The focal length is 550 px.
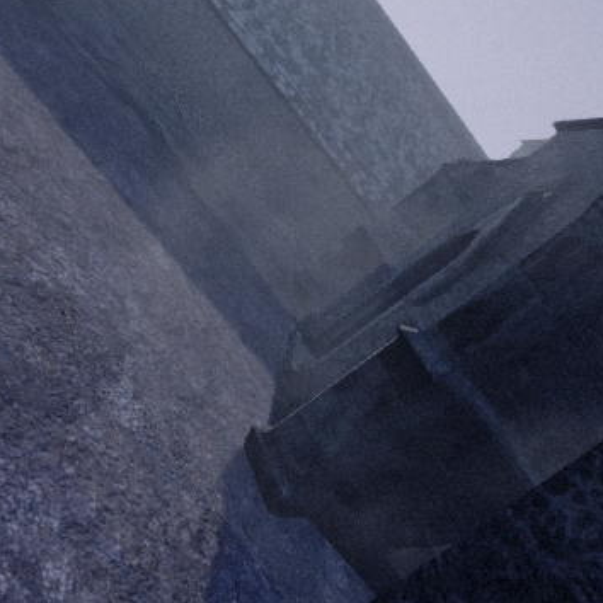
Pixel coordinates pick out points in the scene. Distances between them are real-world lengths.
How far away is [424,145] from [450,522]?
1959 centimetres

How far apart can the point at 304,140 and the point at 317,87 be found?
242 centimetres

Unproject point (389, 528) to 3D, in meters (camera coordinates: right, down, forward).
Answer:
(1.13, 2.80, 7.15)

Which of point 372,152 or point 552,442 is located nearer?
point 552,442

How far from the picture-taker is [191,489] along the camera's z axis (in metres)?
5.37

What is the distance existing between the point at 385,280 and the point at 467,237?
6.17 ft

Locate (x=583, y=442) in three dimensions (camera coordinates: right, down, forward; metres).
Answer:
(3.67, 1.78, 7.09)

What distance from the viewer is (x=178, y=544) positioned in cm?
477

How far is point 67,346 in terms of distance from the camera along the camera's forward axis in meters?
5.10

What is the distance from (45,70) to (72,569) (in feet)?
26.5

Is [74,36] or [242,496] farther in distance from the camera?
[74,36]

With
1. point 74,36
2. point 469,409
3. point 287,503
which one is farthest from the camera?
point 74,36

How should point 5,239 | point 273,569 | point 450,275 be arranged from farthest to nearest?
point 450,275, point 273,569, point 5,239

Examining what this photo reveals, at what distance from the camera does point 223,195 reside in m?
14.5

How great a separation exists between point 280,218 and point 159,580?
14.4m

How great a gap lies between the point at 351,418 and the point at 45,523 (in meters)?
3.13

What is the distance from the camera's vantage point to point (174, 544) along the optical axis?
473cm

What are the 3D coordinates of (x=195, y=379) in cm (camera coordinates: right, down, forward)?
(-124, 88, 675)

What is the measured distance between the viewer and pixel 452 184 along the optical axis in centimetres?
1281

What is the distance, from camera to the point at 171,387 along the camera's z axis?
617 cm

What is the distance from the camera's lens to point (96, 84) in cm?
1095

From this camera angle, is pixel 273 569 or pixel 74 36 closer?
pixel 273 569

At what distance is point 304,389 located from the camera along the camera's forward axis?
870 centimetres
